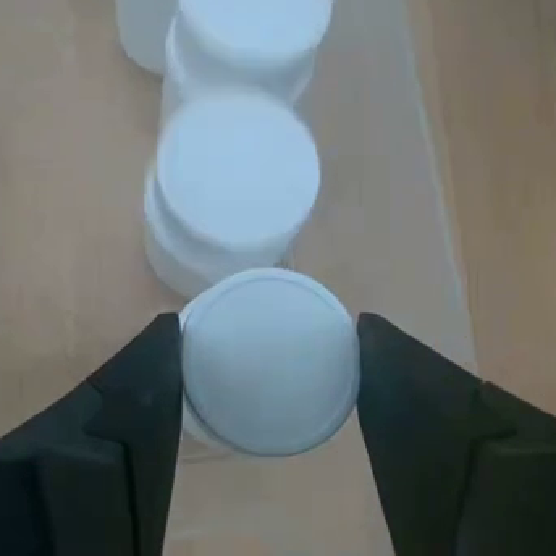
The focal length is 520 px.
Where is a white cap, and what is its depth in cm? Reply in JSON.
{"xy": [270, 343], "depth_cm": 9.4}
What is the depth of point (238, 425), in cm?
9.0
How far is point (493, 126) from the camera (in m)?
0.198
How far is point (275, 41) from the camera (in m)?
0.110
